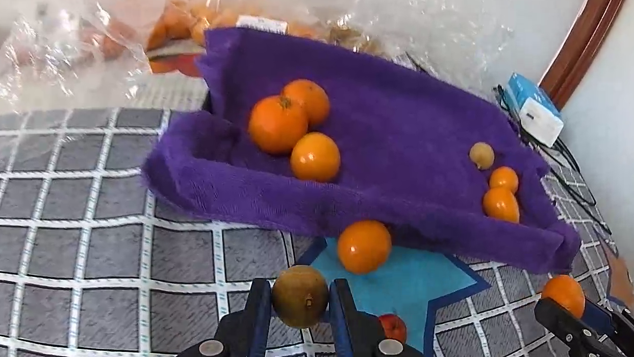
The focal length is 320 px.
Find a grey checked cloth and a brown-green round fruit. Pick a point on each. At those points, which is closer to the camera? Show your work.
Grey checked cloth: at (39, 269), depth ≈ 13.4 cm
Brown-green round fruit: at (299, 290), depth ≈ 11.3 cm
Comparison: 11.3 < 13.4
Closer to the camera: brown-green round fruit
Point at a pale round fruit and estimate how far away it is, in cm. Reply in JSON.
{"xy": [481, 154], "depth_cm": 27.4}
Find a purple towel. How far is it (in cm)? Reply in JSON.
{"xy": [404, 131], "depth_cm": 28.9}
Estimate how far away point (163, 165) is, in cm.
17.5
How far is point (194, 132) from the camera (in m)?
0.174
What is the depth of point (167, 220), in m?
0.175
